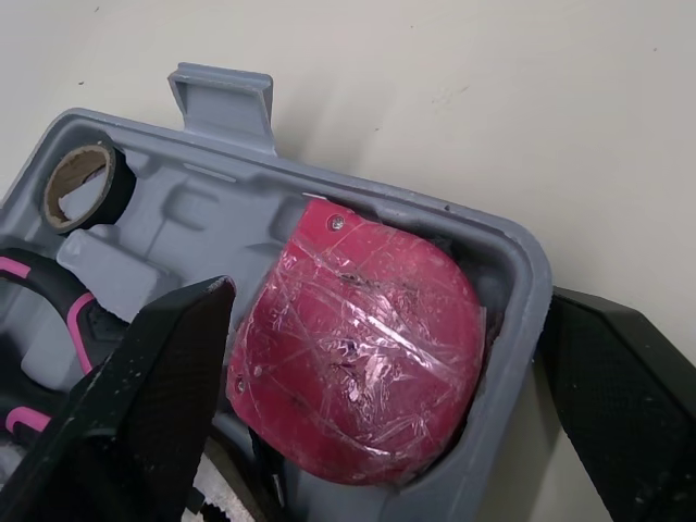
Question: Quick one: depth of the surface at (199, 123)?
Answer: 13.2 cm

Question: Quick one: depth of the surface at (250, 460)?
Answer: 10.4 cm

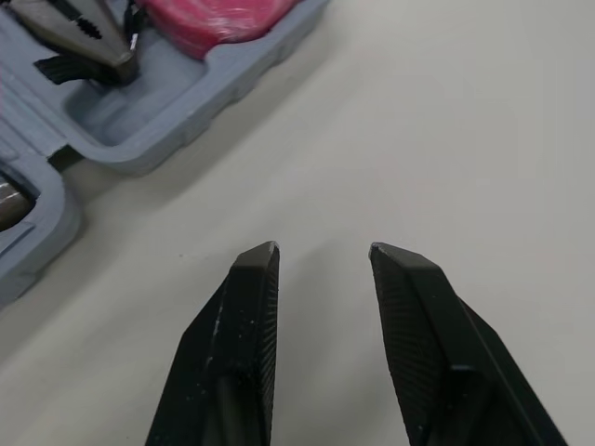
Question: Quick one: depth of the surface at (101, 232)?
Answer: 12.1 cm

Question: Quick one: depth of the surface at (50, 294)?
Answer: 11.5 cm

